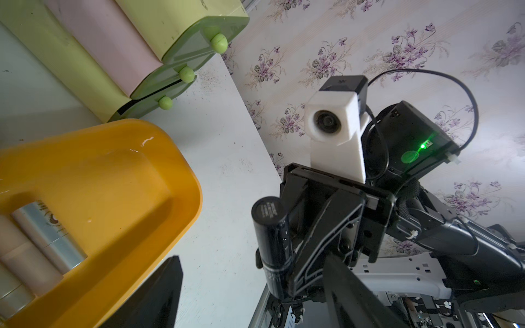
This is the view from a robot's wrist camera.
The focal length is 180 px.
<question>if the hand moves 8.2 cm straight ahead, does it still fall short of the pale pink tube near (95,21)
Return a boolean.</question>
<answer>True</answer>
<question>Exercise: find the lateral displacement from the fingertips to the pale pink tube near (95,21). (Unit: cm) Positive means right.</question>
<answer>-17.3</answer>
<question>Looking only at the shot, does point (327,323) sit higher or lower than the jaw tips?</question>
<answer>Lower</answer>
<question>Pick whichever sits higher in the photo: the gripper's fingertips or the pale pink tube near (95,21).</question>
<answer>The pale pink tube near (95,21)</answer>
